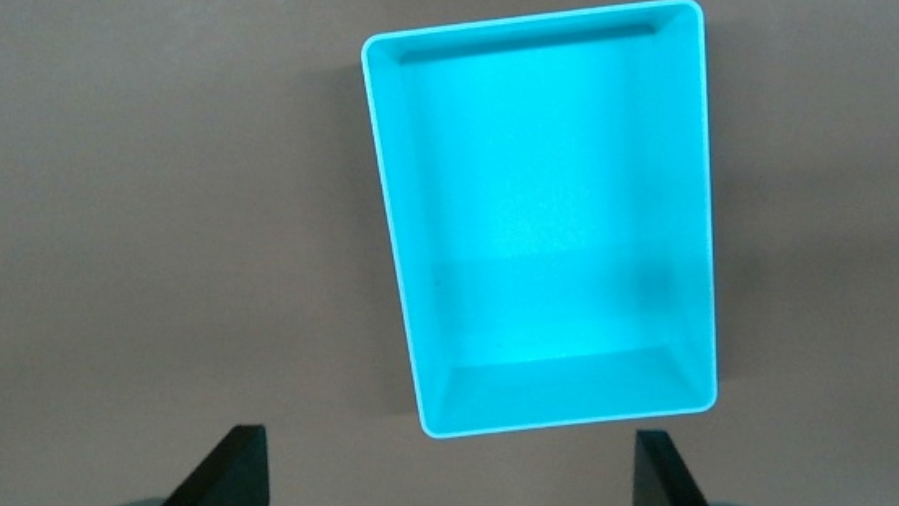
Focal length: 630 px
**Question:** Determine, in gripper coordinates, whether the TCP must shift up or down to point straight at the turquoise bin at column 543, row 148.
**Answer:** Move up.

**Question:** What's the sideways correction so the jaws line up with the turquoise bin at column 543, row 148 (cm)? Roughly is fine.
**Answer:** Probably 5cm right.

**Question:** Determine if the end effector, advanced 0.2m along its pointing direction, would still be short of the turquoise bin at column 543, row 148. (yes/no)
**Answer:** yes

